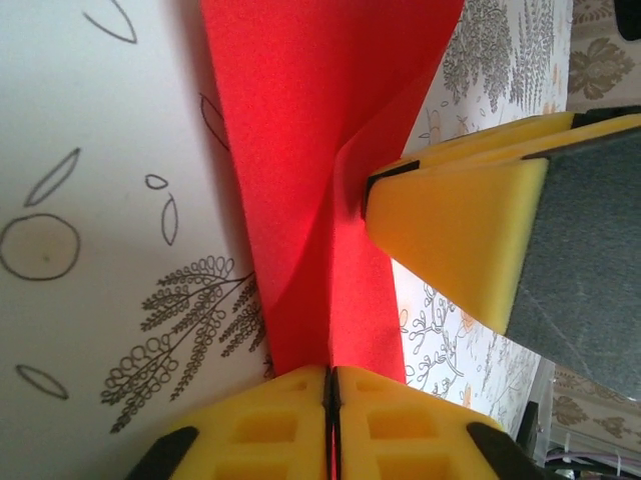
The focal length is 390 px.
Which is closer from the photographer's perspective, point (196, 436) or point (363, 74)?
point (196, 436)

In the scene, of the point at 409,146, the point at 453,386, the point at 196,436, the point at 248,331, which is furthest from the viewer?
the point at 453,386

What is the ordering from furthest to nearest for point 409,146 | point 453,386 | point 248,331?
point 453,386 > point 409,146 > point 248,331

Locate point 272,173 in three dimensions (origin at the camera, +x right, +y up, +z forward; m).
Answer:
(-0.011, 0.014, 0.081)

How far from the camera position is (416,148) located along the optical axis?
13.9 cm

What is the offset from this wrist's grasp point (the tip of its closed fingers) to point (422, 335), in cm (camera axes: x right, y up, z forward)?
(3.9, -0.5, 6.9)

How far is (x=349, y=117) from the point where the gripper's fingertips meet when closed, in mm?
66

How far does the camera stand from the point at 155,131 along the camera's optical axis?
0.062m

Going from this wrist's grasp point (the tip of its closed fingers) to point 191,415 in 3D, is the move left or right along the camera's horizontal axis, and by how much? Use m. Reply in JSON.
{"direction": "left", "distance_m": 0.025}

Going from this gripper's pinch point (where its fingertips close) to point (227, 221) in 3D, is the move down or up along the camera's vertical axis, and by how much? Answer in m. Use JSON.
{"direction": "up", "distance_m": 0.038}

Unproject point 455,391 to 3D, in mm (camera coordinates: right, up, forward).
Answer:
(71, -82, 211)

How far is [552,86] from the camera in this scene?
0.354 meters

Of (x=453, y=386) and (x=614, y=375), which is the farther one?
(x=453, y=386)

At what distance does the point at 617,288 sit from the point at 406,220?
0.041 m

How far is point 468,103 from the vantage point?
17.8 centimetres

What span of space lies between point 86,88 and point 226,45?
26mm

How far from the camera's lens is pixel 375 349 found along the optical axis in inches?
4.86

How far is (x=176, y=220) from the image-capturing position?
0.218ft

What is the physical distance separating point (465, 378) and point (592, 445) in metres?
0.658

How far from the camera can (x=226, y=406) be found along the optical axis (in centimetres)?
7.0

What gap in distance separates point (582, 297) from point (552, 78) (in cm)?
35.6

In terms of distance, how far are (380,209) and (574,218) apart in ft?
0.132

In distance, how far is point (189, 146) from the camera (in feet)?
0.220

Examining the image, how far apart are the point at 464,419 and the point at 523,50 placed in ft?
0.872

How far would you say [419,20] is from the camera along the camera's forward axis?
0.118 meters

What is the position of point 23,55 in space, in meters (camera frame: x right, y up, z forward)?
(-0.037, 0.023, 0.047)
